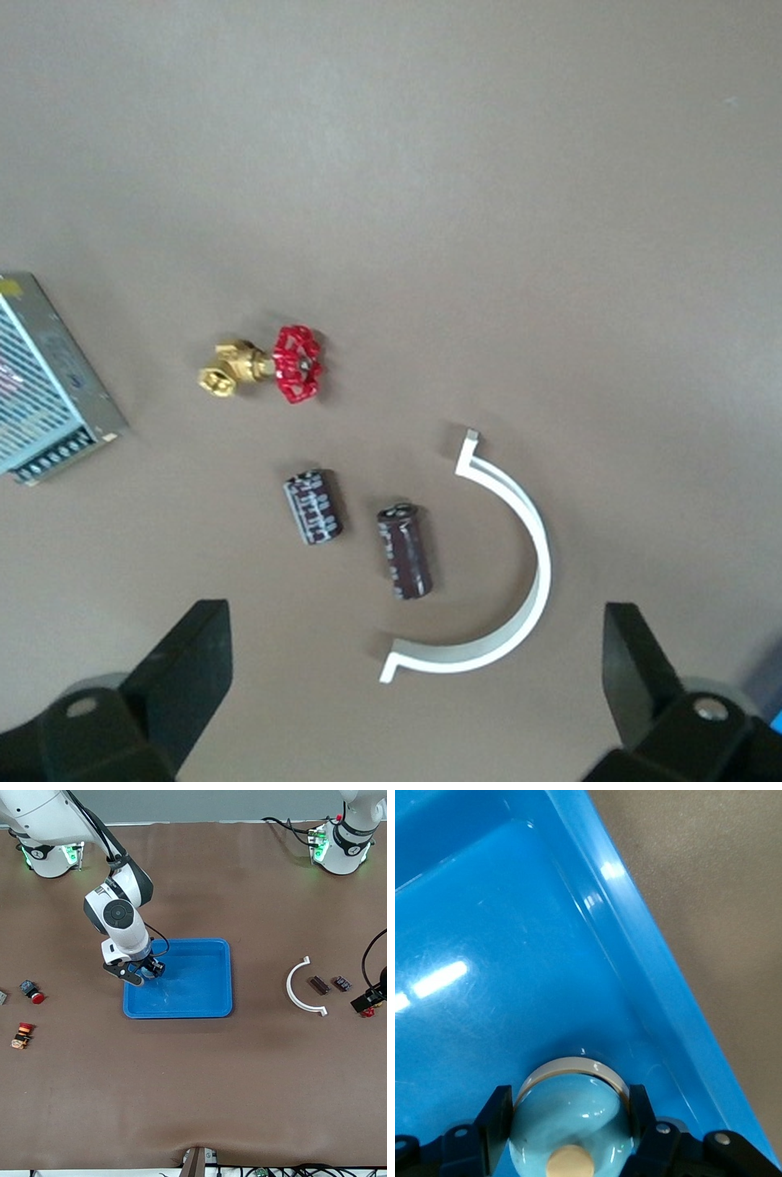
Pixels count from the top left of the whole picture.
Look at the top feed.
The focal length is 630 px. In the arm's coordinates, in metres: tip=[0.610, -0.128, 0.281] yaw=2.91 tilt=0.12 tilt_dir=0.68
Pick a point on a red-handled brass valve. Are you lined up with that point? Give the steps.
Red-handled brass valve: pixel (280, 365)
Spot straight below the gripper: (470, 414)
Offset right in the picture: about -0.117 m
Offset up in the picture: about 0.041 m
Picture right, in the arm's axes = (cos(yaw), sin(yaw)) = (cos(2.91), sin(2.91)) = (-0.973, 0.230)
Picture up, in the arm's axes = (-sin(yaw), cos(yaw)) = (-0.230, -0.973)
Move = offset right * picture right + offset up * picture up = -0.117 * (-0.973, 0.230) + 0.041 * (-0.230, -0.973) = (0.104, -0.067) m
Target = tip + move = (0.610, -0.128) + (0.104, -0.067) = (0.714, -0.195) m
Distance to move = sqrt(0.104^2 + (-0.067)^2) = 0.124 m
Lined up (within 0.02 m)? 0.124 >= 0.02, so no
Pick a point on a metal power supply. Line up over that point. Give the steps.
Metal power supply: pixel (22, 399)
Spot straight below the gripper: (470, 414)
Offset right in the picture: about -0.310 m
Offset up in the picture: about 0.016 m
Picture right, in the arm's axes = (cos(yaw), sin(yaw)) = (cos(2.91), sin(2.91)) = (-0.973, 0.230)
Picture up, in the arm's axes = (-sin(yaw), cos(yaw)) = (-0.230, -0.973)
Move = offset right * picture right + offset up * picture up = -0.310 * (-0.973, 0.230) + 0.016 * (-0.230, -0.973) = (0.298, -0.087) m
Target = tip + move = (0.610, -0.128) + (0.298, -0.087) = (0.908, -0.215) m
Distance to move = sqrt(0.298^2 + (-0.087)^2) = 0.310 m
Already lined up (within 0.02 m)? 0.310 >= 0.02, so no
